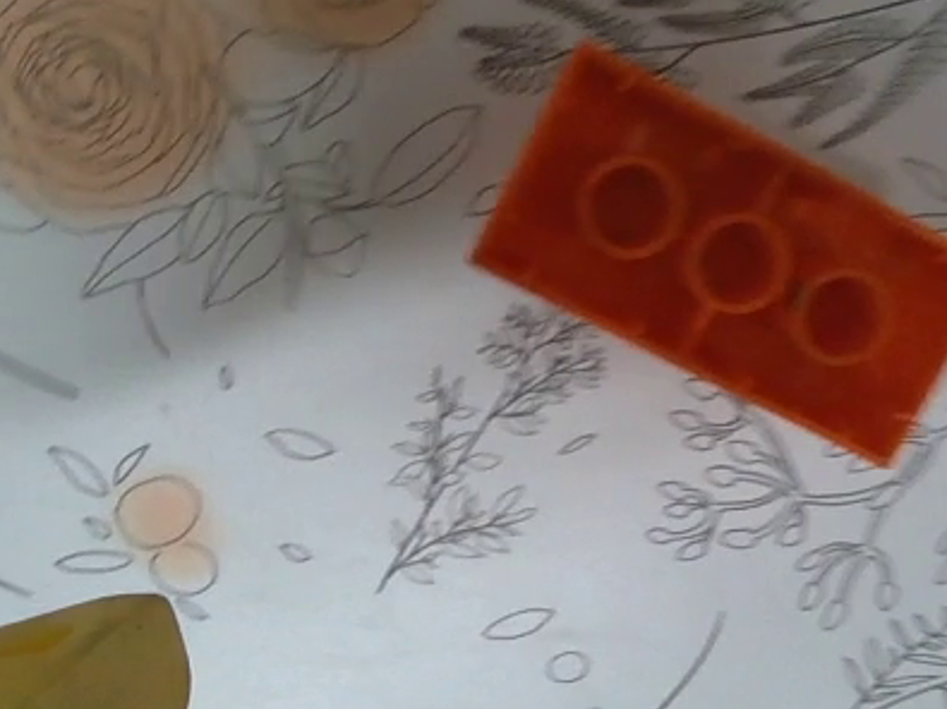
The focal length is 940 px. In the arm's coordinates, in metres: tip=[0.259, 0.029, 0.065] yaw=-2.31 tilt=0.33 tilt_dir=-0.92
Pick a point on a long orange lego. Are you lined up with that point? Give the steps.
Long orange lego: pixel (650, 216)
Where the gripper would land: (565, 465)
Gap right in the picture ≈ 0.011 m
Gap up in the picture ≈ 0.040 m
Picture right, in the arm's axes = (cos(yaw), sin(yaw)) = (cos(-2.31), sin(-2.31)) = (-0.674, -0.739)
Picture up, in the arm's axes = (-sin(yaw), cos(yaw)) = (0.739, -0.674)
Move = gap right * picture right + gap up * picture up = 0.011 * (-0.674, -0.739) + 0.040 * (0.739, -0.674) = (0.022, -0.035) m
New position = tip + move = (0.259, 0.029) + (0.022, -0.035) = (0.281, -0.006) m
Length of the move = sqrt(0.022^2 + (-0.035)^2) = 0.041 m
Lined up (within 0.02 m)? 0.041 >= 0.02, so no
